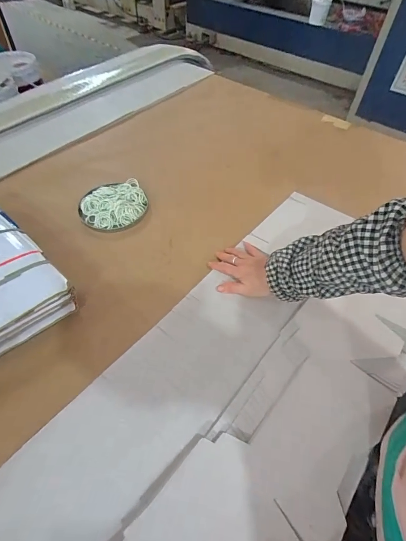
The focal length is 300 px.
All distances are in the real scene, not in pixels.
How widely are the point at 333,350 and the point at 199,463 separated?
0.27 metres

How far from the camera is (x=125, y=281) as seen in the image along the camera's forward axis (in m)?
0.62

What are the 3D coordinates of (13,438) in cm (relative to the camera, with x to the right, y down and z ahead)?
(-28.5, 25.3, 45.5)

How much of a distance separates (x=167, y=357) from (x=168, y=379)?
1.37 inches

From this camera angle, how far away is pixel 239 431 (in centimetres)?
42.5

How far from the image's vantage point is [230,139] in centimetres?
100.9

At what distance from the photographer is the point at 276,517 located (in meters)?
0.36

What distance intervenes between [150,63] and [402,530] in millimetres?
1397

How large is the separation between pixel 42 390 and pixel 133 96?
1020 mm

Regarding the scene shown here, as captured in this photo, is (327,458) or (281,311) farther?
(281,311)

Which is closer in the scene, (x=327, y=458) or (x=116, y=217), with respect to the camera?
(x=327, y=458)

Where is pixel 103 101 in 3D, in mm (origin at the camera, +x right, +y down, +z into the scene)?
(-342, -582, 1040)

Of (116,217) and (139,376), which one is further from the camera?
(116,217)

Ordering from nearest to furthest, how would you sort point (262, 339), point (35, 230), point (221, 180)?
point (262, 339) → point (35, 230) → point (221, 180)

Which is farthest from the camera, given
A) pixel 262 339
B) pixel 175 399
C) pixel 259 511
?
pixel 262 339

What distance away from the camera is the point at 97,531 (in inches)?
14.48

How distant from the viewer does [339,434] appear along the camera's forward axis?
418mm

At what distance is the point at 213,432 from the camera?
16.69 inches

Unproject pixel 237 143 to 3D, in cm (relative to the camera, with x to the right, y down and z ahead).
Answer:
(11.5, -42.6, 101.7)

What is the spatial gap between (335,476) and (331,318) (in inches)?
9.40

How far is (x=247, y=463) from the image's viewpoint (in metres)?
0.40

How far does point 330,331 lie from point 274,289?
123 millimetres

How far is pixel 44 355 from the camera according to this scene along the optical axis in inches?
20.00
